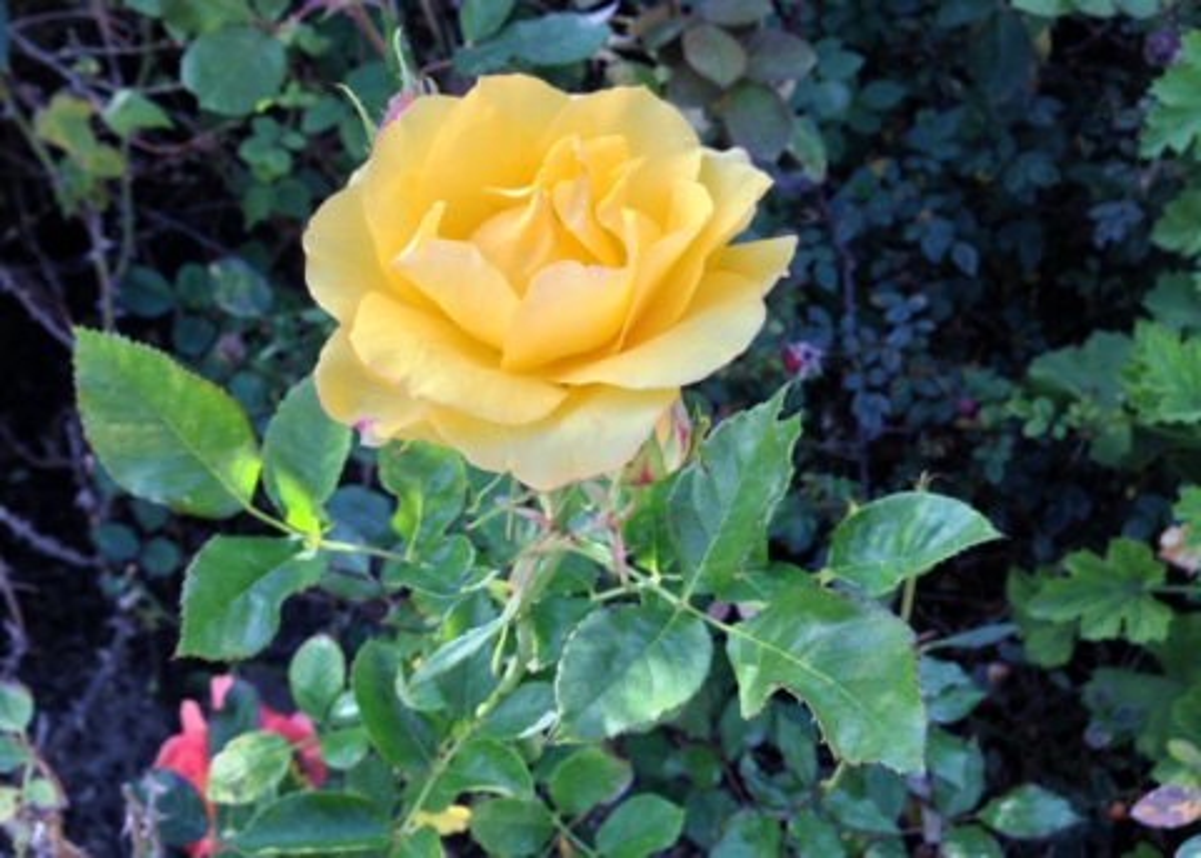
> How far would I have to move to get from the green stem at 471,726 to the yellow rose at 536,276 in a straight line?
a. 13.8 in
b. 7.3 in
b
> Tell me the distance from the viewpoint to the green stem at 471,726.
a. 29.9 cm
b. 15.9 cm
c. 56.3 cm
c
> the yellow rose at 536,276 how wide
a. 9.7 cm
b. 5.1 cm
a
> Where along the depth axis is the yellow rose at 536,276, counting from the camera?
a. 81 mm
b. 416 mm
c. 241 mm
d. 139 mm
b
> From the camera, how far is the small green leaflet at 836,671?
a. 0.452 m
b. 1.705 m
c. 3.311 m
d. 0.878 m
a
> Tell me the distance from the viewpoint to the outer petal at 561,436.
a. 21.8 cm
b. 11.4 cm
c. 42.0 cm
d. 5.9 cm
c
